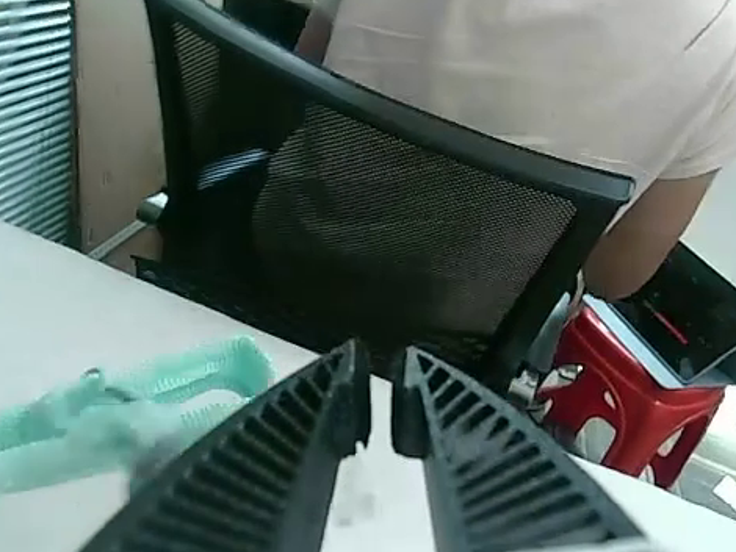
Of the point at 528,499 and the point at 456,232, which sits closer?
the point at 528,499

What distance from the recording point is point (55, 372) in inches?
18.73

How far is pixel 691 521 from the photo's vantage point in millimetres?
510

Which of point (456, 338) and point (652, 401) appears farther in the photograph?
point (652, 401)

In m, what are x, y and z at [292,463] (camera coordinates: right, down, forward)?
(-0.011, 0.027, 0.103)

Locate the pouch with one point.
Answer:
[94, 418]

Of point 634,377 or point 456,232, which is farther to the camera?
point 634,377

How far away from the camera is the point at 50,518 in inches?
15.55

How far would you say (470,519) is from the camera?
9.1 cm

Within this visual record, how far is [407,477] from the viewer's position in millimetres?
475

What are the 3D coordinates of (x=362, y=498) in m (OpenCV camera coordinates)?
(-0.003, 0.141, 0.454)

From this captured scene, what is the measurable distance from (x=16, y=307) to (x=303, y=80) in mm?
271

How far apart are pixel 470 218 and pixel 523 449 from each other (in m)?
0.547

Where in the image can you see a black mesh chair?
(406,238)

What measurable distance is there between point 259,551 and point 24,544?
1.140 ft

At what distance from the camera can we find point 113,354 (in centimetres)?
50.1

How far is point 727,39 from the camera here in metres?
0.629

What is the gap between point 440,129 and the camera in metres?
0.567

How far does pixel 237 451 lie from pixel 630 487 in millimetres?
491
